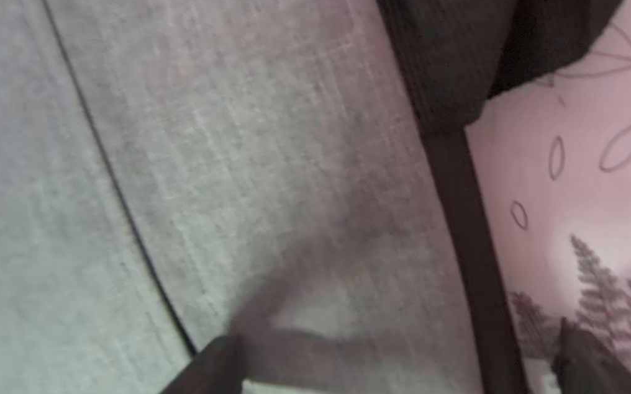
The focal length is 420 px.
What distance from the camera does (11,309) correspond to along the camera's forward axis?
12.9 cm

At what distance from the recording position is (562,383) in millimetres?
96

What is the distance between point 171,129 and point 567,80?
84 millimetres

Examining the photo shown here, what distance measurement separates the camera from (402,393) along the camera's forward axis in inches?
3.72

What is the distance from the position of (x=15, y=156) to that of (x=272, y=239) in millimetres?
64

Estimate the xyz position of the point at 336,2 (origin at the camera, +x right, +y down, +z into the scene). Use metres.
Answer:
(0.004, -0.032, 0.071)

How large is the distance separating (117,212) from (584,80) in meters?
0.106

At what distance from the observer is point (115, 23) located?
0.087 m

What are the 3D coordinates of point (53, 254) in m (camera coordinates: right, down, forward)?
(-0.060, 0.011, 0.118)

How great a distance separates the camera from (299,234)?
3.53 inches

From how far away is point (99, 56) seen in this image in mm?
91

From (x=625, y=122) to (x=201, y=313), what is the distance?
0.335 ft

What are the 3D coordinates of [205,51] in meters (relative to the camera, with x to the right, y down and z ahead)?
(-0.020, -0.026, 0.082)

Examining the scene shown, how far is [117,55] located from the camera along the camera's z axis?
0.293 ft

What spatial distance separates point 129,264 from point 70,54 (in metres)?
0.045

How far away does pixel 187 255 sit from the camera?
103 mm

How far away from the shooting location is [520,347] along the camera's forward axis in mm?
101
